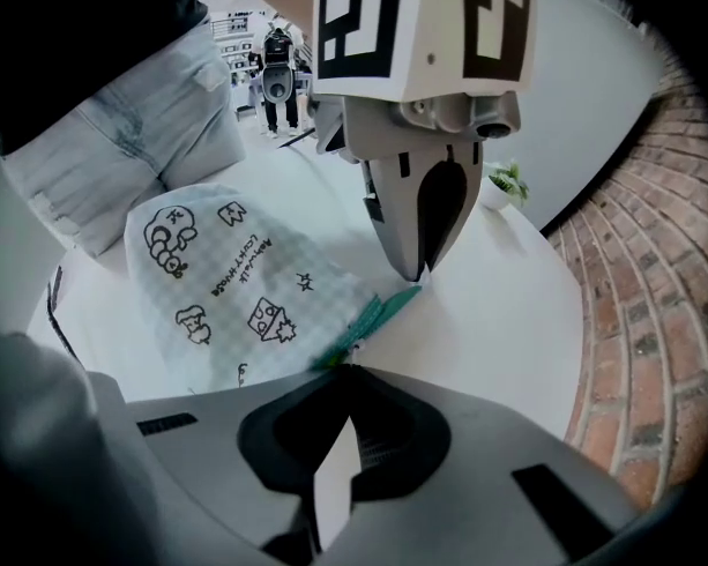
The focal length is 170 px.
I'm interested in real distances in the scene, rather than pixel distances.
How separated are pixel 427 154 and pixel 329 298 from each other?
0.345ft

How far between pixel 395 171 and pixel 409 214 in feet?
0.09

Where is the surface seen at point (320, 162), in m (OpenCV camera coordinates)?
(-0.050, -0.183, 0.229)

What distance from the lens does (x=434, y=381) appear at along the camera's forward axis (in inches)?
4.62

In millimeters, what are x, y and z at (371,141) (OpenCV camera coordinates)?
(8, -60, 61)

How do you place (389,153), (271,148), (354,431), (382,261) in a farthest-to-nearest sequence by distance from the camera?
(271,148) → (382,261) → (354,431) → (389,153)

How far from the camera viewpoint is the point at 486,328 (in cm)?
14.4

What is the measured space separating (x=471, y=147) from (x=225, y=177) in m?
0.29

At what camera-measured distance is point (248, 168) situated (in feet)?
0.68

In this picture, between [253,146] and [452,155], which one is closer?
[452,155]

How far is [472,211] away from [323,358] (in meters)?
0.28

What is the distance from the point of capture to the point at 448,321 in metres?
0.14

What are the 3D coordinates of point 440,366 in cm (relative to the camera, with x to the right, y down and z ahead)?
(6.9, 6.7, 12.3)

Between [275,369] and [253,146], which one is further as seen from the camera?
[253,146]

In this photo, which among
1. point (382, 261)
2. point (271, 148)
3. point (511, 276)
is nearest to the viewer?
point (382, 261)

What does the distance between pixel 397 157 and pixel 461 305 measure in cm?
13.9

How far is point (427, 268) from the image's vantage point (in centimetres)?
13.5

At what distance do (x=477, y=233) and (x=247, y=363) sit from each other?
0.29 metres

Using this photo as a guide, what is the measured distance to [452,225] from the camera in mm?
118

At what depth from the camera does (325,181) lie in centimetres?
20.5

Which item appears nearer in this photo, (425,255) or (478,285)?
(425,255)

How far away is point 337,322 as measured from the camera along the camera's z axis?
11.5cm

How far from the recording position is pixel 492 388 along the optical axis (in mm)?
118
